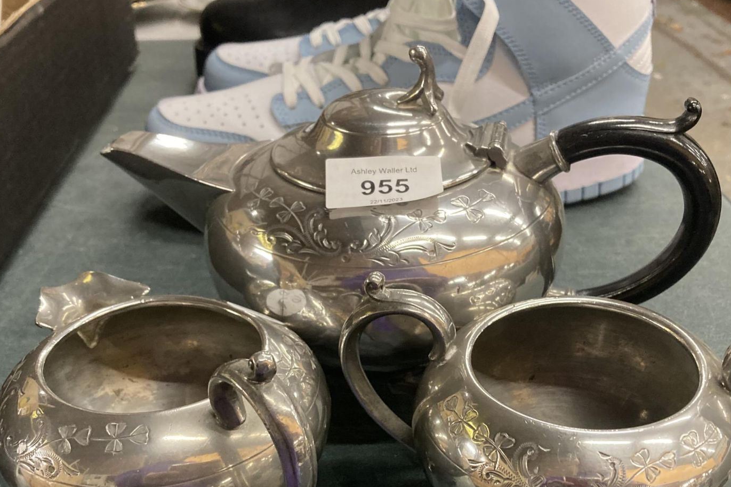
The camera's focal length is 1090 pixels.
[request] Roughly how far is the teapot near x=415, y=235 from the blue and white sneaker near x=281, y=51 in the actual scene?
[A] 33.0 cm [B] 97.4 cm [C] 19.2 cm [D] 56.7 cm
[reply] A
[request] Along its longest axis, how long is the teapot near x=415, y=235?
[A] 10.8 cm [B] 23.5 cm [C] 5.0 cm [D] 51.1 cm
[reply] B
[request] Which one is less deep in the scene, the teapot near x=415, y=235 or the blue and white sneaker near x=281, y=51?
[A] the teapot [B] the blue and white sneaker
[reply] A
